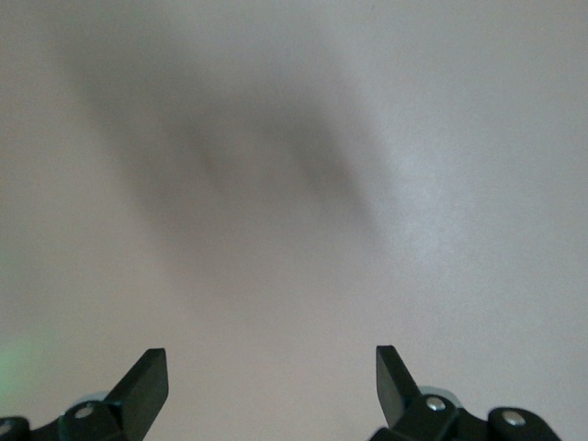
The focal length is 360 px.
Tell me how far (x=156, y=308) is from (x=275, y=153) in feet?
0.788

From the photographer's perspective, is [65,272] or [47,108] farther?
[65,272]

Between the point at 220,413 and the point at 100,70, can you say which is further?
the point at 220,413

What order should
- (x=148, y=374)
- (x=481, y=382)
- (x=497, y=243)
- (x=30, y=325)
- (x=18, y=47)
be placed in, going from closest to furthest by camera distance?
(x=148, y=374), (x=497, y=243), (x=481, y=382), (x=18, y=47), (x=30, y=325)

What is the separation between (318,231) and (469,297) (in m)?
0.169

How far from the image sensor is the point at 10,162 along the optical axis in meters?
0.439

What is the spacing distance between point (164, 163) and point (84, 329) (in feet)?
0.824

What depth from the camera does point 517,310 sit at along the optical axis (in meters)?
0.353

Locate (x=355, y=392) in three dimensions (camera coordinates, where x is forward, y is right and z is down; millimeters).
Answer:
(403, 67, 195)

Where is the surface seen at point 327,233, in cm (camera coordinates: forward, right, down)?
(37.8, 3.3, 1.3)

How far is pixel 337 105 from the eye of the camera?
0.353m

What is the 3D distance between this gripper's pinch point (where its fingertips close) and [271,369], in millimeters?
281

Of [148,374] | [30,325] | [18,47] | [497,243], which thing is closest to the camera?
[148,374]

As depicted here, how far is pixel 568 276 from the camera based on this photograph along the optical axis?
1.112ft

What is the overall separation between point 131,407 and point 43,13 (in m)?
0.467

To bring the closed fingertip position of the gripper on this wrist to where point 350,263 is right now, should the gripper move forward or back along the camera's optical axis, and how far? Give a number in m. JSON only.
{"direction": "forward", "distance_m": 0.215}

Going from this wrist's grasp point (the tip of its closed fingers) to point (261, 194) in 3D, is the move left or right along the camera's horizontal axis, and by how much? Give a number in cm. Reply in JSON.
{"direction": "left", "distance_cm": 2.7}

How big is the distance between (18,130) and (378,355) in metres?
0.497

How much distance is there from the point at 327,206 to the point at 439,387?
0.760 feet

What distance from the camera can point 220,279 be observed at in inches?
16.21

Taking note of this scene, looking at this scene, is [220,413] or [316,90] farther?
[220,413]

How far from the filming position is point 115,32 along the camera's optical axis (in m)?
0.384

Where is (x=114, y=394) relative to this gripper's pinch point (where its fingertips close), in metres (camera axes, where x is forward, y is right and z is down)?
(-0.049, -0.048, -0.004)

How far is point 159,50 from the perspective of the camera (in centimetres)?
37.8

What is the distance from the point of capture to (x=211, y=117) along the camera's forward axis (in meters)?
0.380

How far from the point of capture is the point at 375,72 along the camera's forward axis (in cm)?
34.1

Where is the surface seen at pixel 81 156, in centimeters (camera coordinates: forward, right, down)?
(41.9, -25.6, -7.8)
